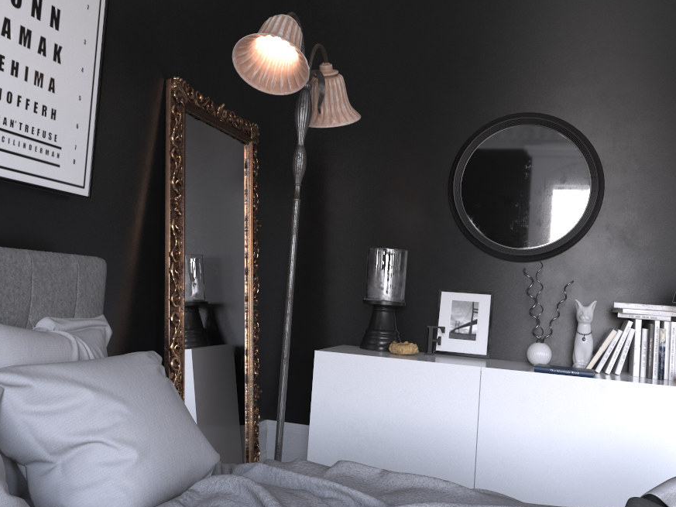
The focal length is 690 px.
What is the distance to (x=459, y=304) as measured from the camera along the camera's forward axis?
427 cm

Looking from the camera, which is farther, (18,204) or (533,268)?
(533,268)

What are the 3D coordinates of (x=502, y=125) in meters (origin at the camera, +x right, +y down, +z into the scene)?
(1.02, -0.80, 4.26)

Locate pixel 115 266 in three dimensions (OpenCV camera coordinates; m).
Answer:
(-0.96, 0.06, 2.94)

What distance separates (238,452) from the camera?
3.80 m

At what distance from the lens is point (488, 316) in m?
4.20

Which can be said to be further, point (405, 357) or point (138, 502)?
point (405, 357)

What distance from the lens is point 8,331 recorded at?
1.94 metres

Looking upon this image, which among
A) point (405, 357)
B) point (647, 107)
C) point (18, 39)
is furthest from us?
point (647, 107)

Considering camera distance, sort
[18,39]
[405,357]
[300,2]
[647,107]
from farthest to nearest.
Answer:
[300,2] > [647,107] > [405,357] > [18,39]

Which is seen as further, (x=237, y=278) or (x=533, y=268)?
(x=533, y=268)

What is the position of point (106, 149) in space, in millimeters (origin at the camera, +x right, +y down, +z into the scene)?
(-961, -431, 2840)

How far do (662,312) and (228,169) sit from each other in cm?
246

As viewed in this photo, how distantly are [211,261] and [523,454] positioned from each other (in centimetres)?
189

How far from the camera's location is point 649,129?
406 cm

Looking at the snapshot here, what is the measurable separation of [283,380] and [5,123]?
1547mm

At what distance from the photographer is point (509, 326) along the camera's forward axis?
4.21 metres

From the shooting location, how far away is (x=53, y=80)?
2.45 meters

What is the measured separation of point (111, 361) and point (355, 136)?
9.55 feet

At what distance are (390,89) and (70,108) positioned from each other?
2.47m

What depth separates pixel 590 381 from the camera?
3449 mm

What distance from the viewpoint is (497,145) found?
428 cm

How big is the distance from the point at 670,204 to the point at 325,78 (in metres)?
2.16
